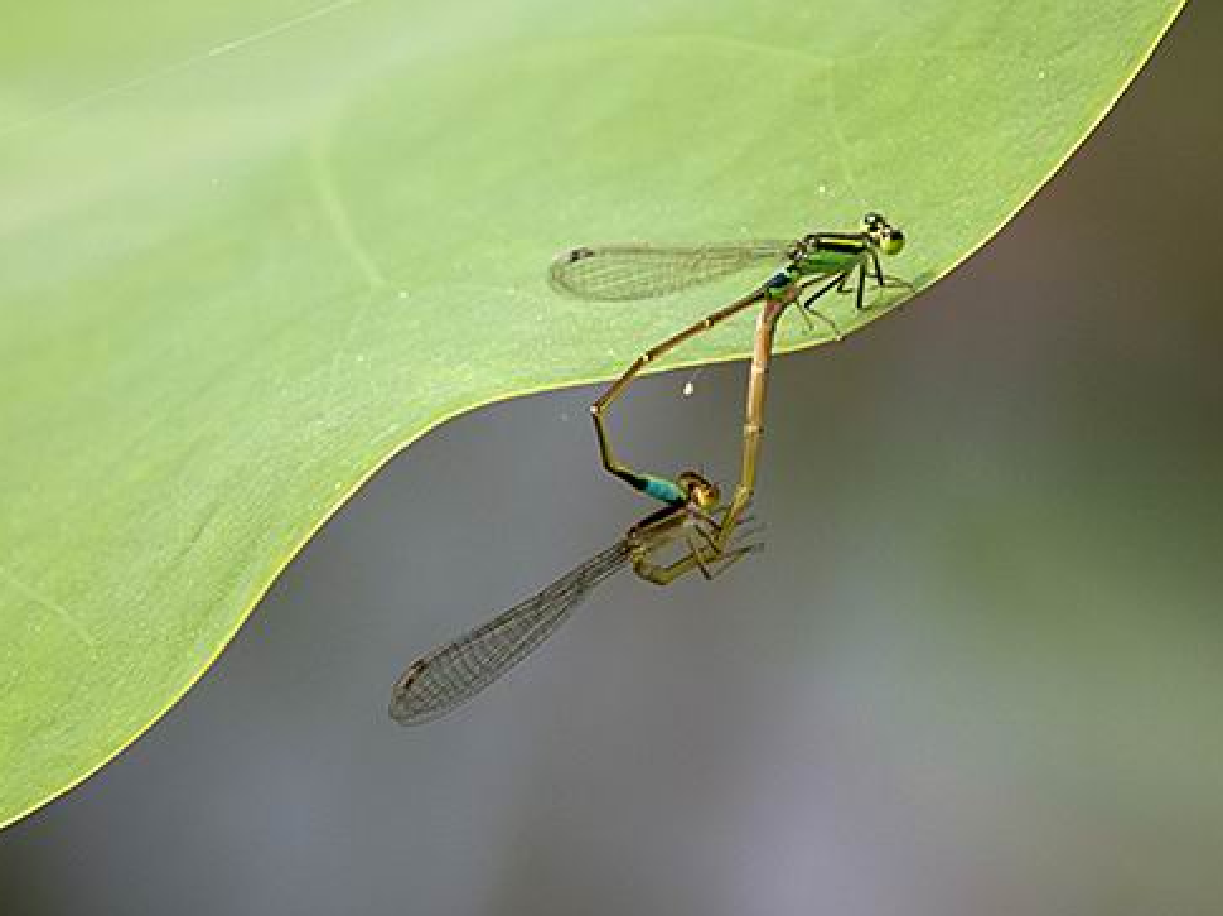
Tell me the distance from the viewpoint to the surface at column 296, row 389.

124 mm or so.

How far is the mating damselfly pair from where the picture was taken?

Roughly 141 mm from the viewpoint.

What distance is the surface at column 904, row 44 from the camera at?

The camera is 132 mm from the surface at column 904, row 44.

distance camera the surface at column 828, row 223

Estimated at 130 mm.

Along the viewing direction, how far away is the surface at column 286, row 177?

Maybe 131 mm.

